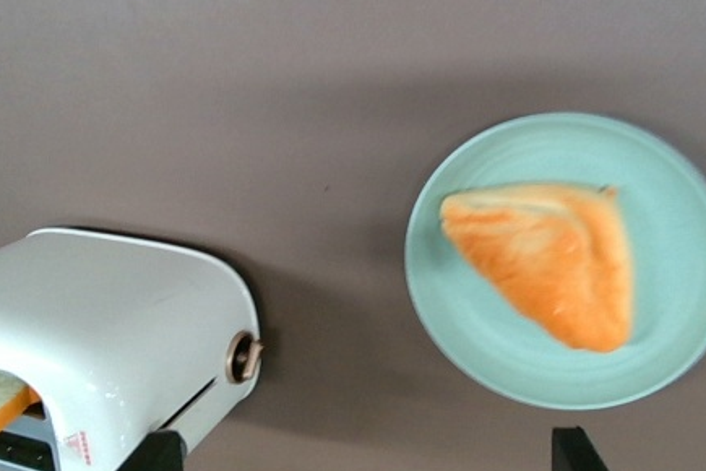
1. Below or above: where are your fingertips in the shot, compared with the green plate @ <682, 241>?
In the shot, the fingertips are below the green plate @ <682, 241>.
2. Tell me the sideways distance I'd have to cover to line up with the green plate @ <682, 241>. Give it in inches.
Something like 6.7 in right.
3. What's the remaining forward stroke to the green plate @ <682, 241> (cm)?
Approx. 22.5 cm.
